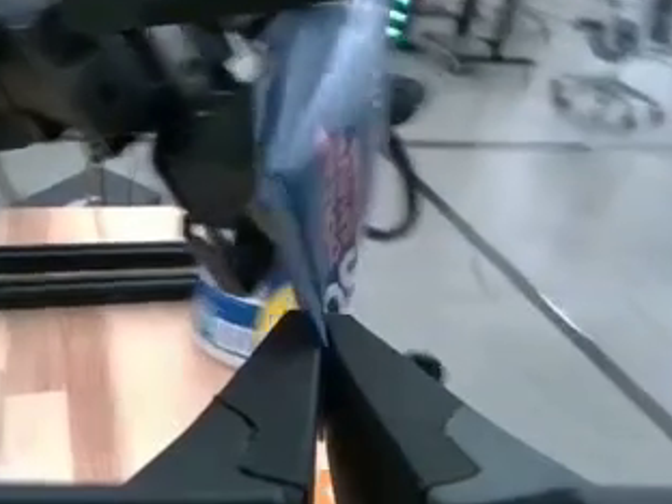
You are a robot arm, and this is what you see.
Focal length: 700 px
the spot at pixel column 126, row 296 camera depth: 62.1 cm
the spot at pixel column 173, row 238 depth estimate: 72.1 cm
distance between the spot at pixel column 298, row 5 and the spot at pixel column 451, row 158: 332.0 cm
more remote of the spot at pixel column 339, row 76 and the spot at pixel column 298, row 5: the spot at pixel column 298, row 5
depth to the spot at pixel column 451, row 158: 339.6 cm
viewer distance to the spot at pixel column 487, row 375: 201.5 cm
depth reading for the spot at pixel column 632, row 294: 258.7 cm
